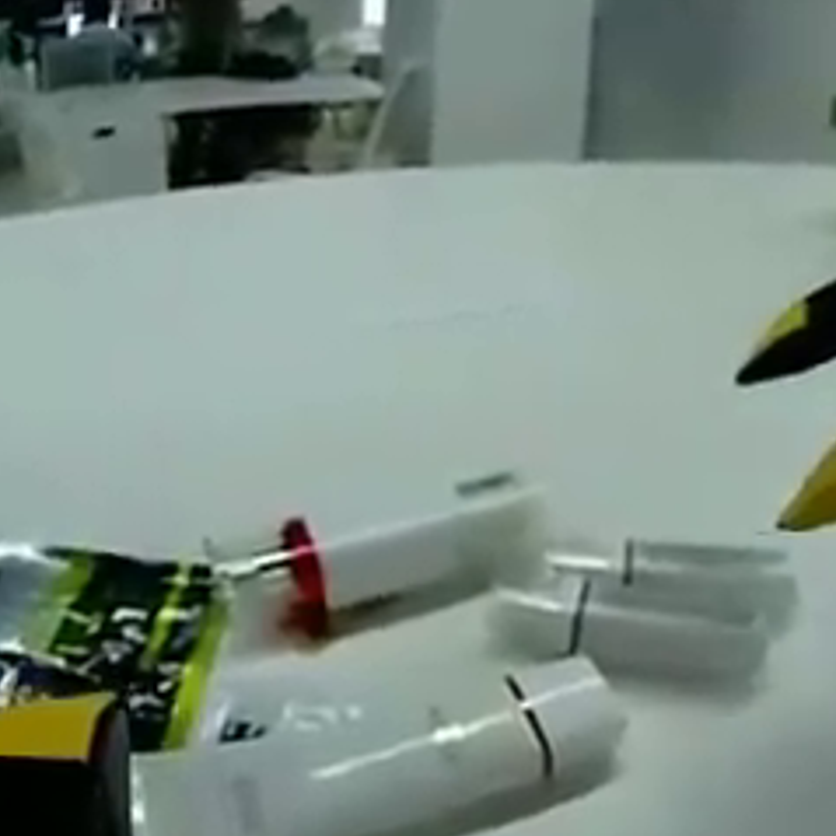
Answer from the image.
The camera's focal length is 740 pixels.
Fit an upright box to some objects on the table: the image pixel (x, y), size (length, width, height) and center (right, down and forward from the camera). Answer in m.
1. white tube: [477, 533], [0.108, 0.023, 0.038], [0.007, 0.067, 0.355] m

